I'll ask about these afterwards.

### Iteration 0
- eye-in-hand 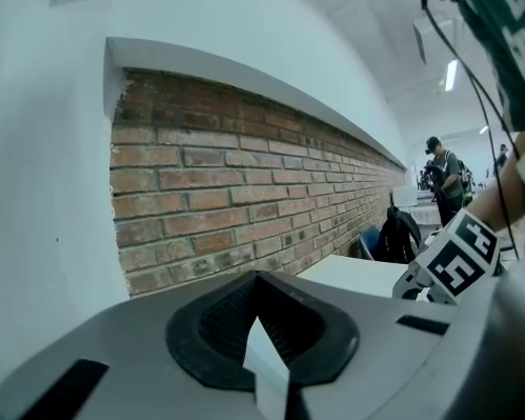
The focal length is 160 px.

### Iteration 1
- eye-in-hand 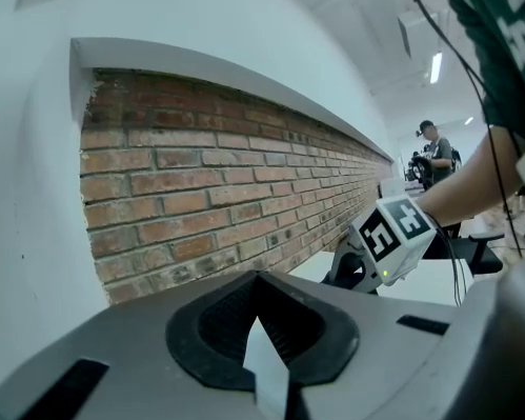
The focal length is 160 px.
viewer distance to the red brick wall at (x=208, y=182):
41.7 cm
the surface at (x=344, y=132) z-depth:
101.1 cm
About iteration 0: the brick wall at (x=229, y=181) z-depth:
45.0 cm
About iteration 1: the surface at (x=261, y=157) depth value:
54.8 cm
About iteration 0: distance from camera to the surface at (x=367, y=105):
103.2 cm
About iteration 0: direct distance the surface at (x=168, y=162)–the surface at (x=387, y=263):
83.3 cm
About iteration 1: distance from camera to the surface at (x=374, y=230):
17.4 cm
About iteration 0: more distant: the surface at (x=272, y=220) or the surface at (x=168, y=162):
the surface at (x=272, y=220)
